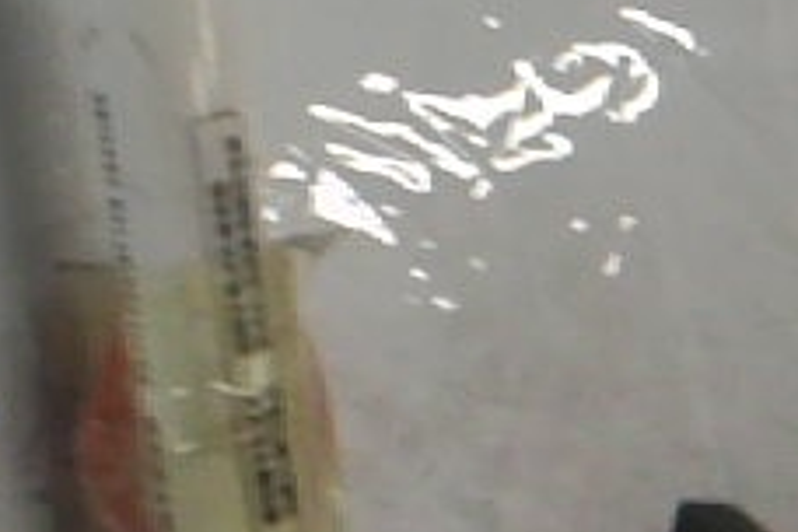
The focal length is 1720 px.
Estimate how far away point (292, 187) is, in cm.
20.3
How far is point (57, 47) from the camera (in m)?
0.19
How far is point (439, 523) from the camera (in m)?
0.21
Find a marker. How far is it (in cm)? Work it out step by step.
Pixel: (236, 495)
Endpoints: (143, 444), (295, 419)
Size in the image = sqrt((295 - 143)^2 + (444 - 419)^2) = 154 px
Physical size ≈ 1.5 cm
Distance = focal length * physical size / size in the image = 1720 * 1.5 / 154 = 16.8 cm
